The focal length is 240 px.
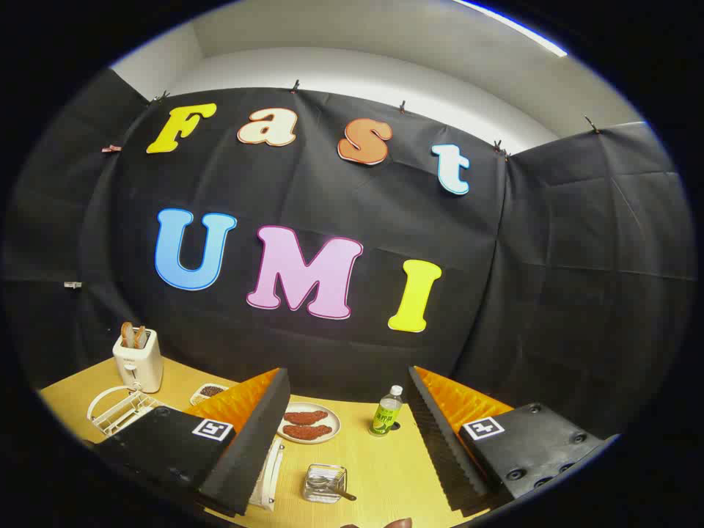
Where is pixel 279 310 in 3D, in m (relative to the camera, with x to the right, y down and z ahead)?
(-0.245, 0.178, 0.768)

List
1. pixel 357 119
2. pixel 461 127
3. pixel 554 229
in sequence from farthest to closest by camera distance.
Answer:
pixel 461 127, pixel 357 119, pixel 554 229

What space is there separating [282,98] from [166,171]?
0.578 meters

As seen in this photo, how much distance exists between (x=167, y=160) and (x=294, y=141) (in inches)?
21.01

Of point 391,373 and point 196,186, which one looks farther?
point 391,373

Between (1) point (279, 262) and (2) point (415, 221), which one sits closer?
(1) point (279, 262)

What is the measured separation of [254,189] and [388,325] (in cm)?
72.9

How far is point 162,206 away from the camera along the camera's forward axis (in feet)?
2.171

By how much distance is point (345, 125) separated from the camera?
80.8 centimetres

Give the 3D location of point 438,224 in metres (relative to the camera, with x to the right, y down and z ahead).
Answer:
(0.333, -0.180, 0.881)

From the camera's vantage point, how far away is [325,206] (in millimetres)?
796

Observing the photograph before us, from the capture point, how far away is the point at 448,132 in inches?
35.67

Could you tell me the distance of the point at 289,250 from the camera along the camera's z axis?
775 mm

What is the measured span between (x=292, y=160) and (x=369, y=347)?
2.702ft

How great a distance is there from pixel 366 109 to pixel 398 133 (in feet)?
0.615

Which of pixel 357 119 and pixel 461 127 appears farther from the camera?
pixel 461 127

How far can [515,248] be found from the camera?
33.61 inches

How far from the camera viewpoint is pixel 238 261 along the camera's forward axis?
738mm

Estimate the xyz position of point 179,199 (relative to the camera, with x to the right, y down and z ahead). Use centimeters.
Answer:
(-62.5, -27.9, 67.9)

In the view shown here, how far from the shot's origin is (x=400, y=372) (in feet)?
2.777

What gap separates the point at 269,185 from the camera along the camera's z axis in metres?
0.754

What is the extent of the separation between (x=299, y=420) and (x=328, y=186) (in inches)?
33.34

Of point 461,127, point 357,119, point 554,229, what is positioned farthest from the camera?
point 461,127
